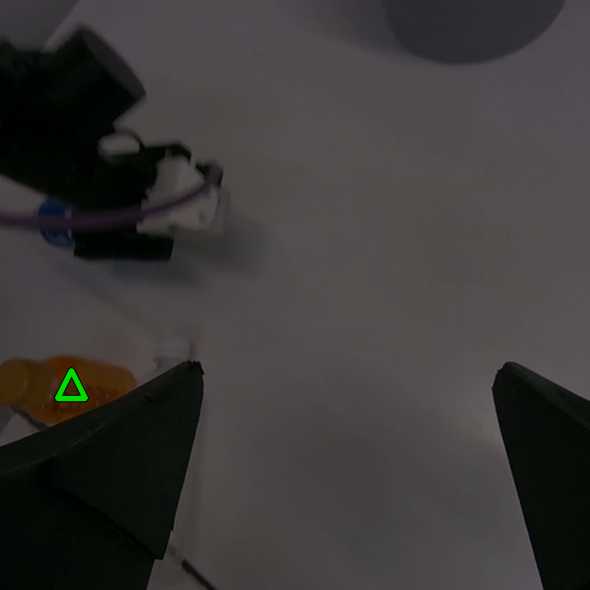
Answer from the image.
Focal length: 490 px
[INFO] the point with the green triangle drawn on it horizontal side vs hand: Left.
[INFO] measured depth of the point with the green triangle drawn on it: 42 cm.
